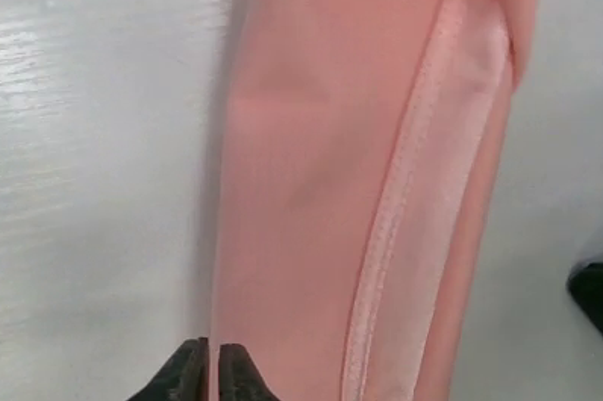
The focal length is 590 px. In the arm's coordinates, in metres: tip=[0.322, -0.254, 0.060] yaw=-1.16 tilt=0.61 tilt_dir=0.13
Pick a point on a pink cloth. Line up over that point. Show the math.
Pink cloth: at (385, 44)
Spot straight below the gripper: (189, 294)
Gap right in the image ≈ 0.062 m
Gap up in the image ≈ 0.077 m
Image right, in the arm's axes = (cos(yaw), sin(yaw)) = (cos(-1.16), sin(-1.16)) = (0.399, -0.917)
Image up, in the arm's axes = (-sin(yaw), cos(yaw)) = (0.917, 0.399)
Move = gap right * image right + gap up * image up = 0.062 * (0.399, -0.917) + 0.077 * (0.917, 0.399) = (0.095, -0.026) m
New position = tip + move = (0.322, -0.254) + (0.095, -0.026) = (0.417, -0.280) m
Distance to move = sqrt(0.095^2 + (-0.026)^2) = 0.098 m
Lined up before the move (within 0.02 m)? 0.098 >= 0.02, so no
